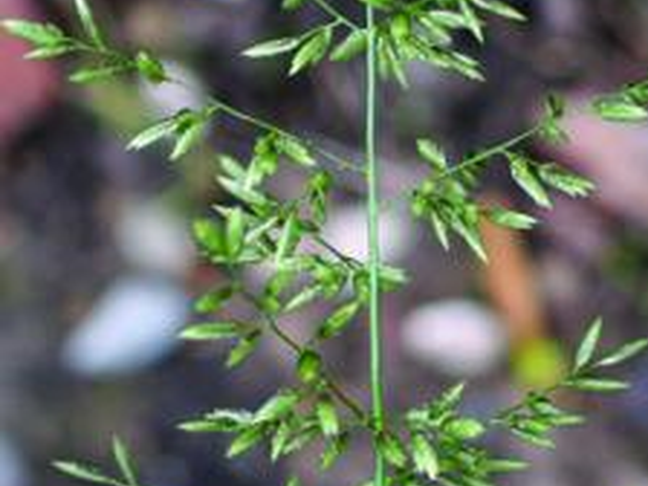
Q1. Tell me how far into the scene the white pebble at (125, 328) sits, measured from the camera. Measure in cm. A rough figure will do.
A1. The camera is 41cm from the white pebble at (125, 328).

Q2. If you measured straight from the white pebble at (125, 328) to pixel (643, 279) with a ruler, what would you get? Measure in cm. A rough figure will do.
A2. That's roughly 6cm.

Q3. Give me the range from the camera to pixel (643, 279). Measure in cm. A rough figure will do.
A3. Its depth is about 40cm.

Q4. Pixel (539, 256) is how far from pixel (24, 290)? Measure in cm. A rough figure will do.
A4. Close to 6cm.

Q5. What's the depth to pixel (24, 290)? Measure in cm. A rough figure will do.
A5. Roughly 41cm from the viewpoint.

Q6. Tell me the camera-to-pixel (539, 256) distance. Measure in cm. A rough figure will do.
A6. 41cm, roughly.

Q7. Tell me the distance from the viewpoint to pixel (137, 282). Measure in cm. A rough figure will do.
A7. That's 41cm.

